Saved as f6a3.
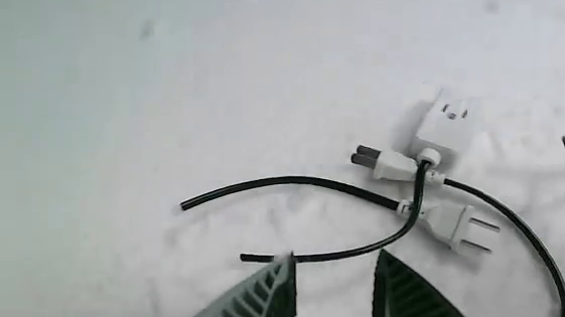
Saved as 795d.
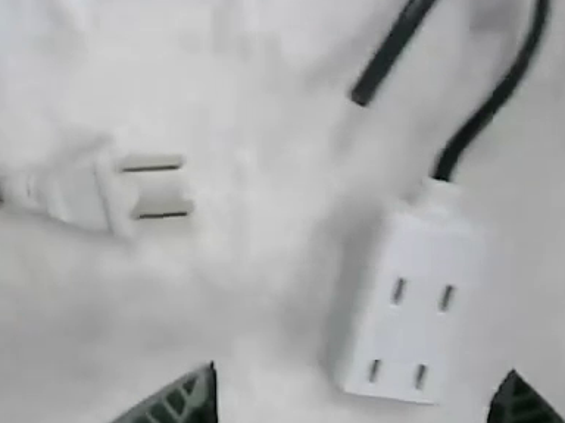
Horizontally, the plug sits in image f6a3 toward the right.
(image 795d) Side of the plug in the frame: right.
